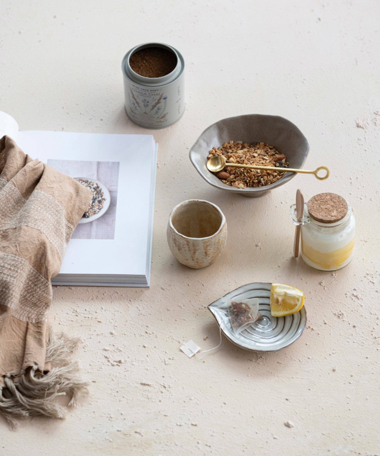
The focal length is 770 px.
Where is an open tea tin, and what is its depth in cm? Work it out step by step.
Location: (154, 92)
Opposite edges: (149, 43), (157, 127)
Span in pixels = √((157 - 149)² + (127 - 43)²) = 84 px
True span ≈ 11.7 cm
Depth = focal length · true span / span in pixels = 770 · 11.7 / 84 = 107.2 cm
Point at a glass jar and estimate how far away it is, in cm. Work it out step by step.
Location: (325, 235)
Opposite edges: (318, 195), (333, 270)
Span in pixels = √((333 - 318)² + (270 - 195)²) = 76 px
True span ≈ 9.3 cm
Depth = focal length · true span / span in pixels = 770 · 9.3 / 76 = 94.2 cm
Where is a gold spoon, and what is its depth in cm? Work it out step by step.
Location: (221, 164)
Opposite edges: (206, 163), (329, 173)
Span in pixels = √((329 - 206)² + (173 - 163)²) = 123 px
True span ≈ 16.1 cm
Depth = focal length · true span / span in pixels = 770 · 16.1 / 123 = 100.8 cm
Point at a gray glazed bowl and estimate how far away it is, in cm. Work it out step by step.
Location: (251, 134)
Opposite edges: (190, 152), (306, 140)
Span in pixels = √((306 - 190)² + (152 - 140)²) = 117 px
True span ≈ 15.7 cm
Depth = focal length · true span / span in pixels = 770 · 15.7 / 117 = 103.3 cm
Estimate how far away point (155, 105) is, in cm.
106.3
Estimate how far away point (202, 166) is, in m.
1.00
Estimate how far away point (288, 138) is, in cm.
102.5
